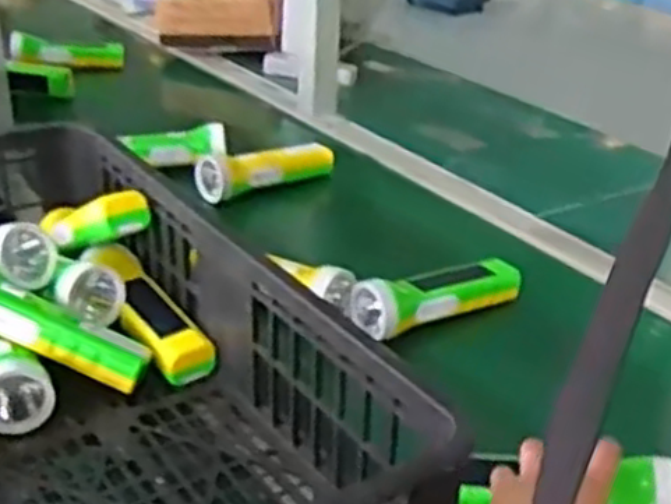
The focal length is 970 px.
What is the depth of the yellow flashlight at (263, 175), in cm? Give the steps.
Edges: (194, 183), (333, 166)
Physical size ≈ 16.5 cm
Size in the image = √((333 − 194)² + (183 − 166)²) = 140 px
Distance = focal length × physical size / size in the image = 970 × 16.5 / 140 = 114.3 cm
